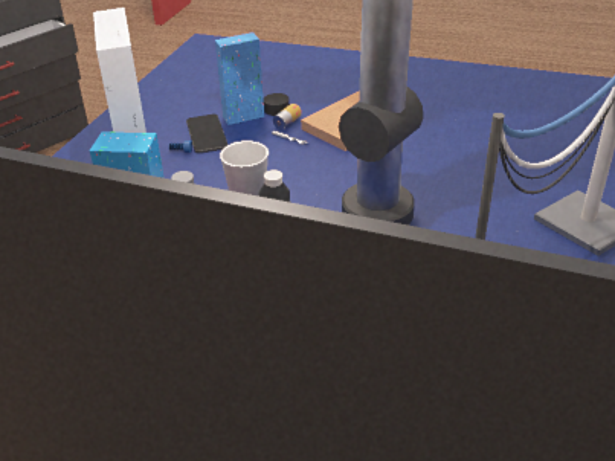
Give the 3D distance separating the spot at 585,241 and the phone near 206,133.
(A) 1.34 meters
(B) 0.76 meters
Answer: B
The cup near 247,174 and the phone near 206,133: which of them is farther from the lens?
(A) the phone
(B) the cup
Answer: A
i need the depth for the box near 118,70
(A) 0.70 meters
(B) 1.21 meters
Answer: B
Estimate how far from the lens the spot at 432,283 is.
(A) 0.70 meters
(B) 1.19 meters
Answer: A
Please report the distance between the lens and the spot at 447,295.
(A) 0.70 meters
(B) 0.33 meters
(C) 0.16 meters
Answer: A
How big is the depth gap between the spot at 234,66 and the spot at 608,86?
(A) 0.08 meters
(B) 0.41 meters
(C) 0.14 meters
(D) 0.24 meters
Answer: B
Depth estimate for the spot at 585,241, please.
(A) 1.87 meters
(B) 0.77 meters
(C) 0.49 meters
(D) 1.20 meters
Answer: D
Report the depth value at the spot at 121,113.
(A) 0.63 meters
(B) 2.49 meters
(C) 4.93 meters
(D) 1.26 meters
Answer: D
